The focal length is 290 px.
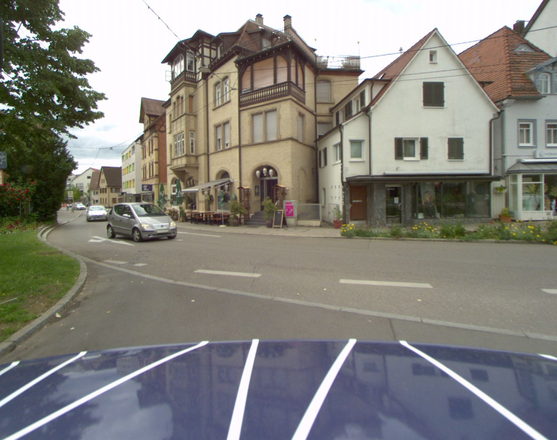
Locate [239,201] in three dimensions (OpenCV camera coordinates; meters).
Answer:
(-2.56, -1.24, 18.48)

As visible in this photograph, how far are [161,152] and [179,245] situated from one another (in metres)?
28.1

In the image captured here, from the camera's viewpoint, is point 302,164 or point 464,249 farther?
point 302,164

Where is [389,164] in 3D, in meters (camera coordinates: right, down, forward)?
(5.65, -2.87, 15.10)

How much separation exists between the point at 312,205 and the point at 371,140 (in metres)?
6.90

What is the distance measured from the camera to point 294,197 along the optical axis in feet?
57.9

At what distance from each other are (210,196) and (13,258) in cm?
1590

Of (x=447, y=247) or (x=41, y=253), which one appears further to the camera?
(x=447, y=247)

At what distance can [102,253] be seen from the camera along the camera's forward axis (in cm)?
896

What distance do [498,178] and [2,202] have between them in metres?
26.4

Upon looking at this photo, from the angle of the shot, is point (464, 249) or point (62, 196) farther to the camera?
point (62, 196)

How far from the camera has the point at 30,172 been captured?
16.8m

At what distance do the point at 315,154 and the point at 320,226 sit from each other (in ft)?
21.7

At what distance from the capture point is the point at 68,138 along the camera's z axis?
25.2 ft

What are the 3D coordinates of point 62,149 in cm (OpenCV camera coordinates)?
(-1471, -476, 1808)

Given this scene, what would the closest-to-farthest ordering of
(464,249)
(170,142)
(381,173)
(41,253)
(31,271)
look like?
(31,271)
(41,253)
(464,249)
(381,173)
(170,142)

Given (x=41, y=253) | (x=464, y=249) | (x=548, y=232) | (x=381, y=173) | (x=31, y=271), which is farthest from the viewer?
(x=381, y=173)

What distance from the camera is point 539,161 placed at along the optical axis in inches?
627

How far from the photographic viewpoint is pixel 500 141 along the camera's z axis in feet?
53.3

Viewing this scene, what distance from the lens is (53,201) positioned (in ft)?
59.3

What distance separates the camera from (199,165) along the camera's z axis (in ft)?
74.6

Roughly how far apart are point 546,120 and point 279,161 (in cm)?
1431

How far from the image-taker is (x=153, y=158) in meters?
35.8
